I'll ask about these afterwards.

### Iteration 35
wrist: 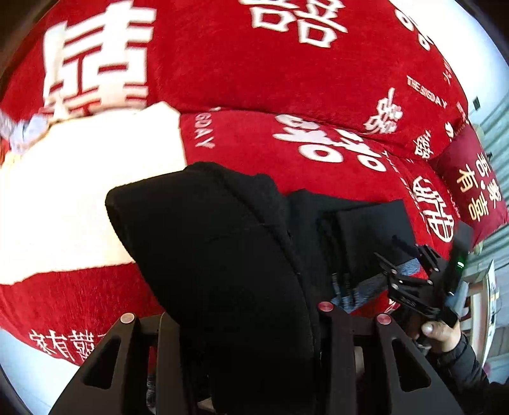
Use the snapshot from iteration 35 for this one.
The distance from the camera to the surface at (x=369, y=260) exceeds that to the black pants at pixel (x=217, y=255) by 0.197 m.
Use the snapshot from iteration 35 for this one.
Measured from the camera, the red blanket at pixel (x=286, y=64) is 0.343 m away.

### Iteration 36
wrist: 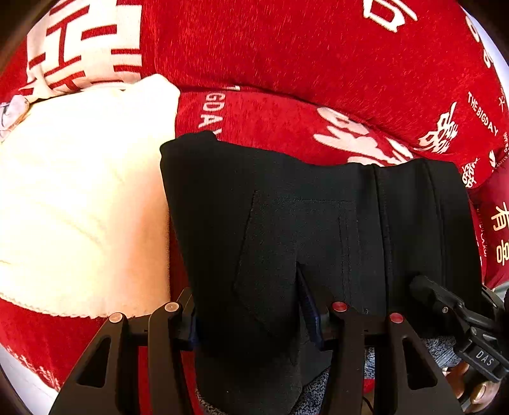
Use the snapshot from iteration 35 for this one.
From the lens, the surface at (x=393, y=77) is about 0.376 m away.
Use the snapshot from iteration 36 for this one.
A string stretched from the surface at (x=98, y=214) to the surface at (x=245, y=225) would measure 0.166 m.

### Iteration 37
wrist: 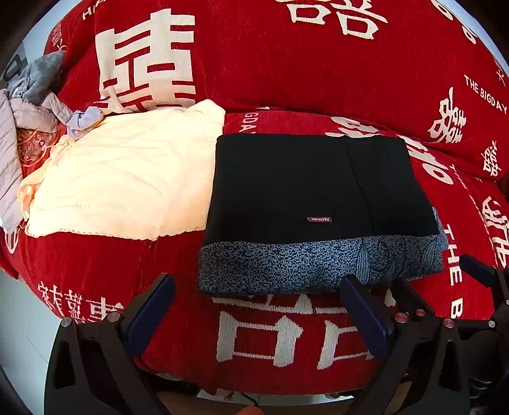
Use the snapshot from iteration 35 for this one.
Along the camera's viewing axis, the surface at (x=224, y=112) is 0.431 m out.
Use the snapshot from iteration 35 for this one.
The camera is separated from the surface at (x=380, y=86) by 0.399 m.
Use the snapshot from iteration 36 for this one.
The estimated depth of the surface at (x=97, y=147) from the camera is 0.178 m.
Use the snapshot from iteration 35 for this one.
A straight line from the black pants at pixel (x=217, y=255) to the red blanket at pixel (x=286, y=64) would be 0.463 m long.
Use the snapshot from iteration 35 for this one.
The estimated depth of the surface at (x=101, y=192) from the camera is 0.246 m.
